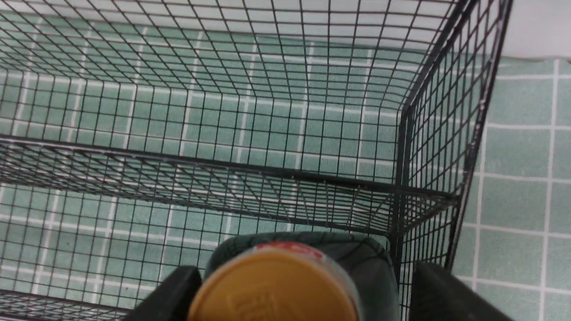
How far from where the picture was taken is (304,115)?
0.417 meters

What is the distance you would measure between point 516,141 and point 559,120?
0.112 feet

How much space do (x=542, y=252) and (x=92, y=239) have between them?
1.182 ft

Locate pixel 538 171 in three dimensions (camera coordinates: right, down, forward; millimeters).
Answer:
(196, 9, 377)

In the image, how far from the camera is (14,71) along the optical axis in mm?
452

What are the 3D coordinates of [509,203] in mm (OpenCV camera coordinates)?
(175, 34, 378)

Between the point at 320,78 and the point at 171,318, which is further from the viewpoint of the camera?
the point at 320,78

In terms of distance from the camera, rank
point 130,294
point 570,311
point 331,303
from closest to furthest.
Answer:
point 331,303 < point 570,311 < point 130,294

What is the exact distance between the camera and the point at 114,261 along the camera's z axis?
403mm

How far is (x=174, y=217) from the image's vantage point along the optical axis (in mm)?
406

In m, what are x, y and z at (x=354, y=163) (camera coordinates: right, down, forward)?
(0.057, 0.002, 0.400)

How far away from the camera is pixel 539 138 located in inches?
15.01

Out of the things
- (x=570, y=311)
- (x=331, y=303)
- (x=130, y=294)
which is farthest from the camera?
(x=130, y=294)

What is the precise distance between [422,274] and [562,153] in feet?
1.071

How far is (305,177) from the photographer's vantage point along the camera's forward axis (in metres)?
0.213

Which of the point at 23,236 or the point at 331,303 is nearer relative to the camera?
the point at 331,303

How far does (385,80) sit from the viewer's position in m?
0.408

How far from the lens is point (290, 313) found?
8.6 centimetres

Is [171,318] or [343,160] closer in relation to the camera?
[171,318]

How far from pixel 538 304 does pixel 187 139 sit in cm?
30.7

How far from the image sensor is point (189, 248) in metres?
0.399

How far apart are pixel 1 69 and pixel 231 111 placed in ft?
0.729

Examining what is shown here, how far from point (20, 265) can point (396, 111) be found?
340 millimetres
